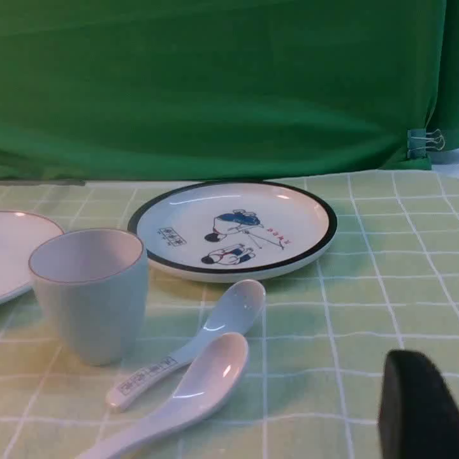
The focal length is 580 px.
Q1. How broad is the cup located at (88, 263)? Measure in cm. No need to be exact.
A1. 6 centimeters

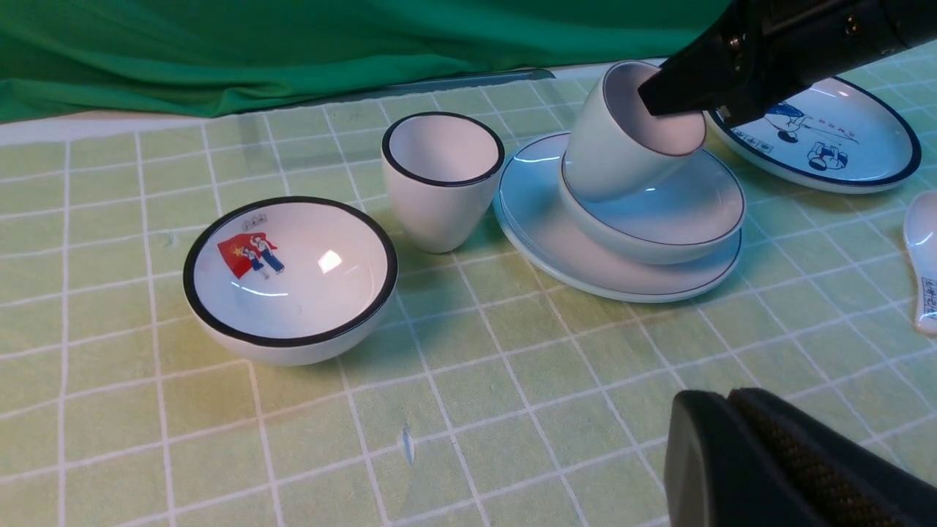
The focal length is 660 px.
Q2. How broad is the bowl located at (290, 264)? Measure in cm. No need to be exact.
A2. 11 centimeters

